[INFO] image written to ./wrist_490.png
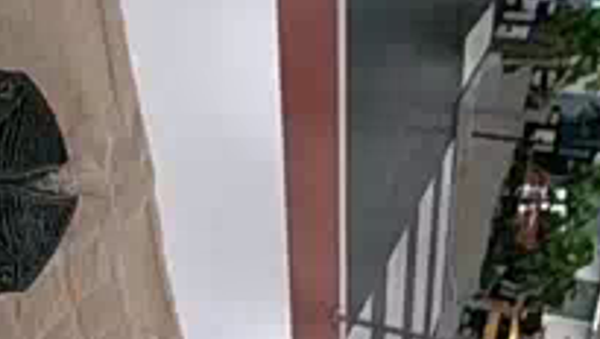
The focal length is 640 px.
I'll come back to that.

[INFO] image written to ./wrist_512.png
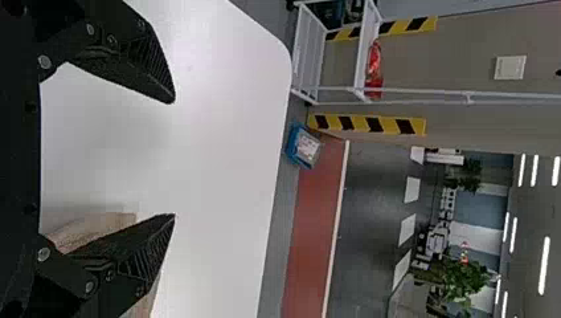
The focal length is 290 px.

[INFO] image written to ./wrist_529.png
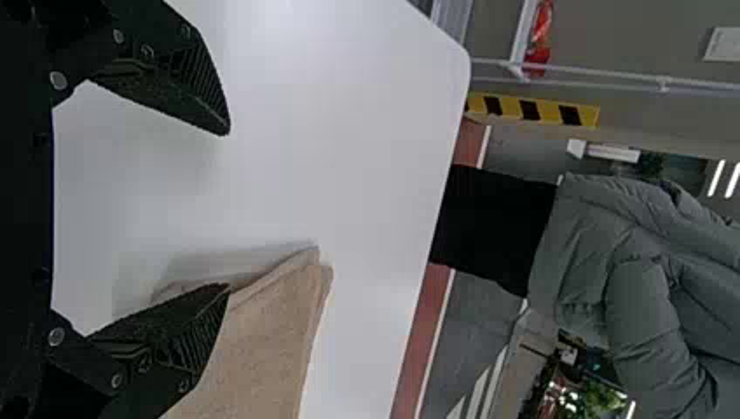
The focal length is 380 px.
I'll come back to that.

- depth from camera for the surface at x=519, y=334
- 6.33 m
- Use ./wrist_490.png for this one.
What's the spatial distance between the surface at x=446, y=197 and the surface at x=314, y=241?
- 3.61 m
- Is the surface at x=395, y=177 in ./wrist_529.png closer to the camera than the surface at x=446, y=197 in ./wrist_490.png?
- yep
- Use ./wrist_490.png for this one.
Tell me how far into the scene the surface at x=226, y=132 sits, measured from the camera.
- 0.45 m
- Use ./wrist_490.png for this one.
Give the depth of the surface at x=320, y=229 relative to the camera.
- 3.26 m
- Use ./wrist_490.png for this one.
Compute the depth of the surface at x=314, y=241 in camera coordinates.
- 3.18 m
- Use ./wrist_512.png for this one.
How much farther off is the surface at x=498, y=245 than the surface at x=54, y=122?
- 12.03 m
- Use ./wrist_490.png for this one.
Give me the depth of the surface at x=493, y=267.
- 10.81 m
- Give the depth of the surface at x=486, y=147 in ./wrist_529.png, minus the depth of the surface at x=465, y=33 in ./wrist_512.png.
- 1.45 m
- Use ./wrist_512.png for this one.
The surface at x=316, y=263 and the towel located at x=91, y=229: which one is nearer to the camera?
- the towel located at x=91, y=229
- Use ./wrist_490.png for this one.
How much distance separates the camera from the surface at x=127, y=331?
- 0.35 m
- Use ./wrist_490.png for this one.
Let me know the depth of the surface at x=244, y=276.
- 0.51 m
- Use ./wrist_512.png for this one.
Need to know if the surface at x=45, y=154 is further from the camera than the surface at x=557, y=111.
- nope
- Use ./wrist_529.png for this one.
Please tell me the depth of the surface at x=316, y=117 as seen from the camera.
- 0.34 m
